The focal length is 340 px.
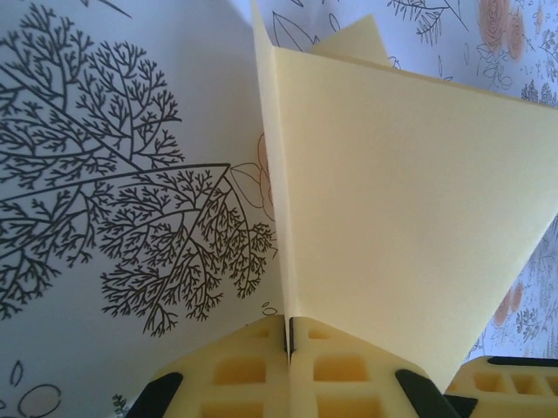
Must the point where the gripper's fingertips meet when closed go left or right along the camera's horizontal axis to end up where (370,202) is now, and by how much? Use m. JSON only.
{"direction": "right", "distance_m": 0.026}

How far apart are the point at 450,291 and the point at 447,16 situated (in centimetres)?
13.0

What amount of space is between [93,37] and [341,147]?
0.220 ft

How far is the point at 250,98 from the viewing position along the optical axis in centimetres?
9.6

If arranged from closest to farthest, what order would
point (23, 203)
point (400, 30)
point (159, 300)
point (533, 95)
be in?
point (23, 203), point (159, 300), point (400, 30), point (533, 95)

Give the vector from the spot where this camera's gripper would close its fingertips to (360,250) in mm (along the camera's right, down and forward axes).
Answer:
(23, -21, 16)

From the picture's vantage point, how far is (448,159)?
10.8cm

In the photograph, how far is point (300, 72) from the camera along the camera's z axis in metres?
0.095

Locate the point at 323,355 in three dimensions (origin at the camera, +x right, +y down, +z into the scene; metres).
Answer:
(0.009, 0.030, 0.070)

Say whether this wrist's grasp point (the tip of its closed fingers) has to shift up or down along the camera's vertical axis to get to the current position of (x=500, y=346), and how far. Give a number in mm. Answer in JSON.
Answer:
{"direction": "down", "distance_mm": 85}

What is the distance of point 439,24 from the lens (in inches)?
6.19

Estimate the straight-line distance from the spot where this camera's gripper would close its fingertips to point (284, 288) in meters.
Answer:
0.019

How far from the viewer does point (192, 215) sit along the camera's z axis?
0.088 metres

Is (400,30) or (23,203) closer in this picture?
(23,203)

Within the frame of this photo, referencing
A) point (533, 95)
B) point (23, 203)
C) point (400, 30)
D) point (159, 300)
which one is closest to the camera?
point (23, 203)

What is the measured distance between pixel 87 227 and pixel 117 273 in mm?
13

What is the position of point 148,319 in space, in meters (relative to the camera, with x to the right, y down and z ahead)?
(-0.033, 0.027, 0.084)

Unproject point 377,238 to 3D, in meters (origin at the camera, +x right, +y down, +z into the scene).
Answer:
(0.031, 0.009, 0.109)

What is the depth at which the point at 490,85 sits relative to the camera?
0.673 ft

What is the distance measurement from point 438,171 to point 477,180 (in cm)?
1.5

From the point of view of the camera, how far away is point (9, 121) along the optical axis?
0.204ft

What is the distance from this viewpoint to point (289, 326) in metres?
0.082

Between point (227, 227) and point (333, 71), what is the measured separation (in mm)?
53

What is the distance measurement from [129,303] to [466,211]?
106 millimetres

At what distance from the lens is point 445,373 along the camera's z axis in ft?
0.420

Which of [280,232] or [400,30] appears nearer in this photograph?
[280,232]

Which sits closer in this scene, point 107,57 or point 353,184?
point 107,57
